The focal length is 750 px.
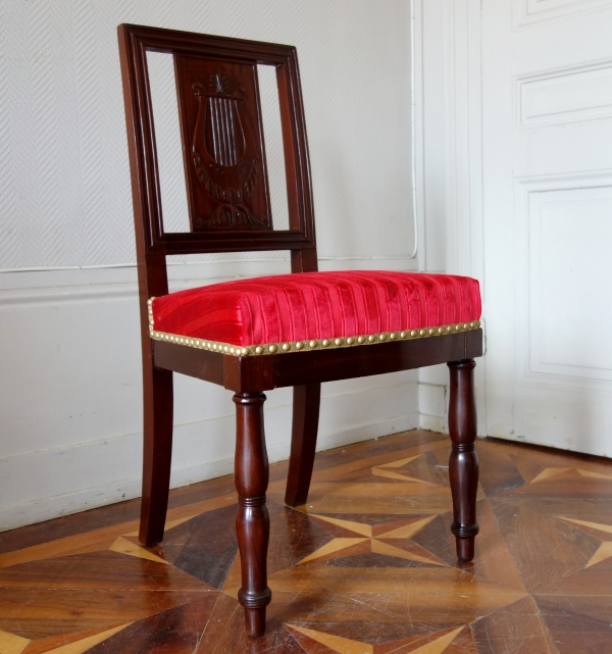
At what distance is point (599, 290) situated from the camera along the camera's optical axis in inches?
76.4

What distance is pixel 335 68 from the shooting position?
2096mm

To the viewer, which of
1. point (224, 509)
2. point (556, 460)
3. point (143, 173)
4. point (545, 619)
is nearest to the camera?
point (545, 619)

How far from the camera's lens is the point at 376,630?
3.58ft

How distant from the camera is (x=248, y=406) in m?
1.03

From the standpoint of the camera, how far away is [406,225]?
7.58ft

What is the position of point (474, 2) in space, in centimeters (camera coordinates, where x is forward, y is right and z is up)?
(211, 47, 91)

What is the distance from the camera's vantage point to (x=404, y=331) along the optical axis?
117 cm

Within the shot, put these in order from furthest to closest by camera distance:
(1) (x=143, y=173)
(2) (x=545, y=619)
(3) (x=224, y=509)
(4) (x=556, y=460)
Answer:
(4) (x=556, y=460)
(3) (x=224, y=509)
(1) (x=143, y=173)
(2) (x=545, y=619)

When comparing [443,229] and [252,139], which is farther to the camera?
[443,229]

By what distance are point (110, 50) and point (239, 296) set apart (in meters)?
0.92

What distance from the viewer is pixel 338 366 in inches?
43.8

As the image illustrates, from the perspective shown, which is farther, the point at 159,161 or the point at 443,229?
the point at 443,229

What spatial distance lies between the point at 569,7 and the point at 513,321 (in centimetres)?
83

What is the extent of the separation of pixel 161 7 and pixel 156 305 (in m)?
0.84

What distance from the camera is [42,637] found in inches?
43.2

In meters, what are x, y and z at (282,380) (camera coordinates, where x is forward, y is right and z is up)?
(1.05, -0.03, -0.07)

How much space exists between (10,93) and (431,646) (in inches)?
51.1

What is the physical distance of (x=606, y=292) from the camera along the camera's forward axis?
1.93 m

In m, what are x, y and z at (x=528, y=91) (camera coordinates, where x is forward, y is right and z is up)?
(2.02, 0.60, 0.63)

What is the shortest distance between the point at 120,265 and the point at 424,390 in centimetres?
107

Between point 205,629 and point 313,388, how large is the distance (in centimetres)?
59
